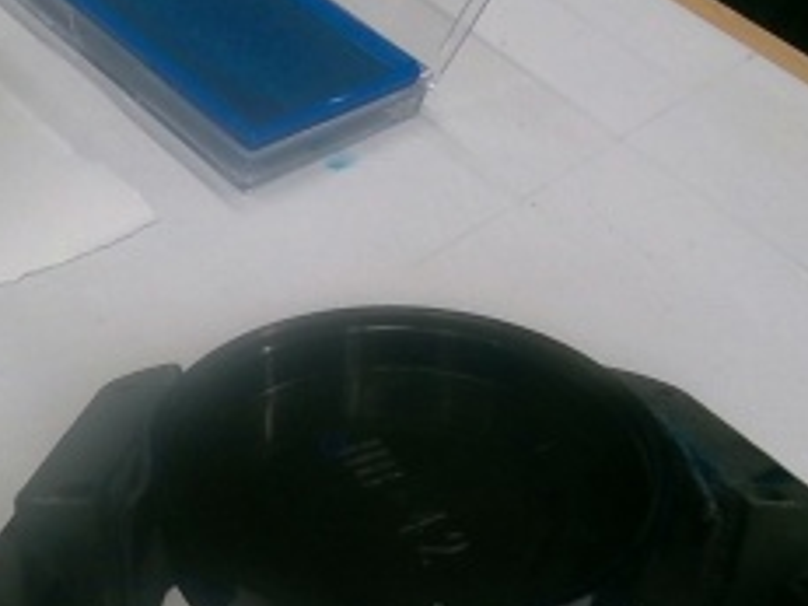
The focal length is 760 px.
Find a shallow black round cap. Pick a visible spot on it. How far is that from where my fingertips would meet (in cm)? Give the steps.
Where the fingertips would meet: at (383, 461), depth ≈ 11.2 cm
Shallow black round cap: at (404, 464), depth ≈ 10.4 cm
Ahead = object depth - fingertip depth = 10.4 - 11.2 = -0.8 cm
Right of the fingertips ≈ 0.2 cm
Down from the fingertips ≈ 0.0 cm
Straight-line distance = √(ahead² + right² + down²) = √((-0.8)² + 0.2² + 0.0²) = 0.8 cm
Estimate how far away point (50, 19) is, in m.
0.250
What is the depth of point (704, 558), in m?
0.077
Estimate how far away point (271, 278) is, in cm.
20.8
